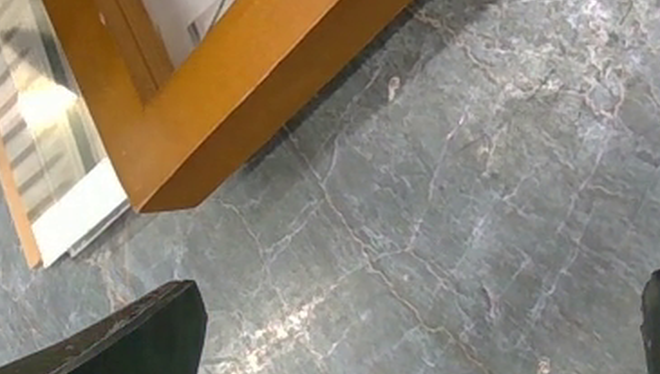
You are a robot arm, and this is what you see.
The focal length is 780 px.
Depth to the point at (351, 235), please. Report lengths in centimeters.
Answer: That's 19.7 cm.
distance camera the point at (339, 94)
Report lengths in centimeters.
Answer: Roughly 19.7 cm from the viewpoint.
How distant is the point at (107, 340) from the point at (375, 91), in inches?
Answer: ~3.9 in
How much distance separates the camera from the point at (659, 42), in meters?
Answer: Estimated at 0.143 m.
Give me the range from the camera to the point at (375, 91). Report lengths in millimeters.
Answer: Roughly 189 mm from the viewpoint.
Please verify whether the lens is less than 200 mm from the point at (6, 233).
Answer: no
